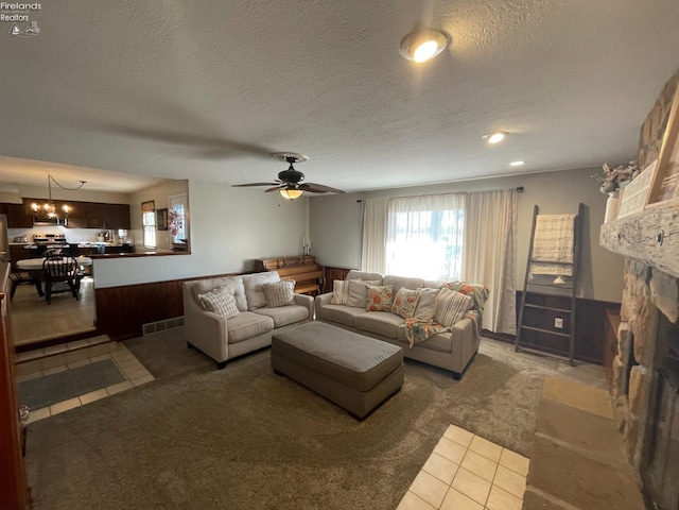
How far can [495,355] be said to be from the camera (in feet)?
11.5

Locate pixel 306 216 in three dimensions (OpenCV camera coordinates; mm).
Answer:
(-762, -883, 6270)

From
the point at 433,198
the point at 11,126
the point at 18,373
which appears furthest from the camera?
the point at 433,198

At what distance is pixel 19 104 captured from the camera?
1.69 m

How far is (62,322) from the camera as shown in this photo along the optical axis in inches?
165

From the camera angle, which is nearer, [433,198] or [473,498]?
[473,498]

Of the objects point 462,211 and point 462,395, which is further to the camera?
point 462,211

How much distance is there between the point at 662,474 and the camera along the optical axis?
1.38m

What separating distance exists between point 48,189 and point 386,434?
924cm

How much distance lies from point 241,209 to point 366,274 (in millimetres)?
2642

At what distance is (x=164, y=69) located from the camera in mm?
1342

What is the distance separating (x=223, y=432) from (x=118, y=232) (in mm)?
8477

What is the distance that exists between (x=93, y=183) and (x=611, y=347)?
29.0 feet

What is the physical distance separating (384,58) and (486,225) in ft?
11.0

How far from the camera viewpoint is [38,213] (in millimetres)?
6875

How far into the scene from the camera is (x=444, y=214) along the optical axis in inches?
172

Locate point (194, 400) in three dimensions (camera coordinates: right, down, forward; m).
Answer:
(-1.32, 1.32, 2.51)

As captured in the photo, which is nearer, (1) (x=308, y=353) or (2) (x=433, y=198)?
(1) (x=308, y=353)

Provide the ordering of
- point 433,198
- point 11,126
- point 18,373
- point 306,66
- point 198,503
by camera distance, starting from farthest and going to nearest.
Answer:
point 433,198 > point 18,373 > point 11,126 > point 198,503 > point 306,66

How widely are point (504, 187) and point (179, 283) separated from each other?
510 centimetres

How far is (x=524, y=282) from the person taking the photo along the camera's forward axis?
3.69 m

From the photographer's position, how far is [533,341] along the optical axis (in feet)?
12.2

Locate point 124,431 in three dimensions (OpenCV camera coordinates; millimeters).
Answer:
(-1648, 1355, 2109)
